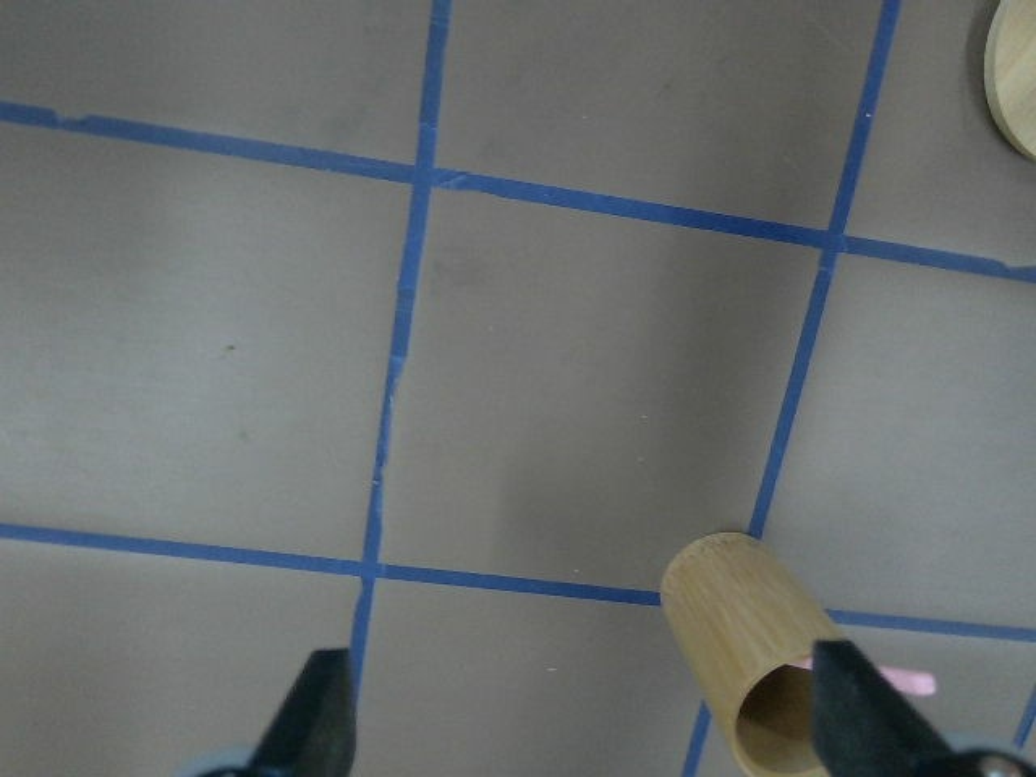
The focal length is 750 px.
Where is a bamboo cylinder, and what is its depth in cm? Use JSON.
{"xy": [742, 619], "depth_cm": 39.5}
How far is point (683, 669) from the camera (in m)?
0.507
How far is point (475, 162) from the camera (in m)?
0.410
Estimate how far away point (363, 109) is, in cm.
39.9
